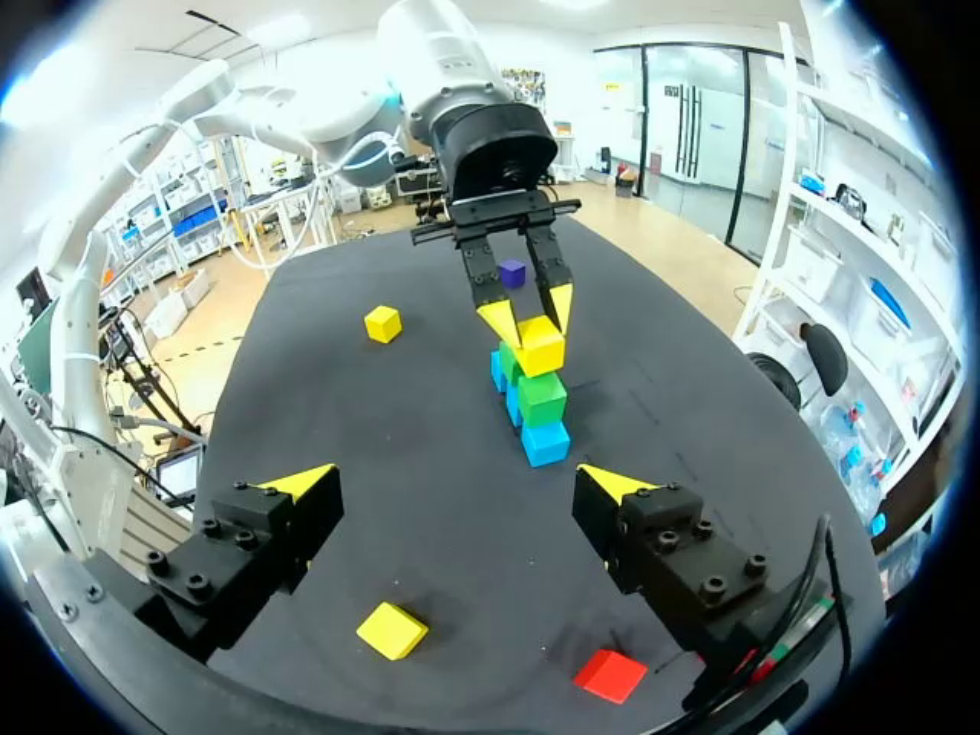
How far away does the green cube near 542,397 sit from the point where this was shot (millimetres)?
It's roughly 228 mm from the lens.
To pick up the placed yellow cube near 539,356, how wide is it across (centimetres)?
About 3.7 cm, judging by the image.
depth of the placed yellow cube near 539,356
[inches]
8.9 in.
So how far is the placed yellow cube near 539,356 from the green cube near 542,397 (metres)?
Best guess: 0.030 m.
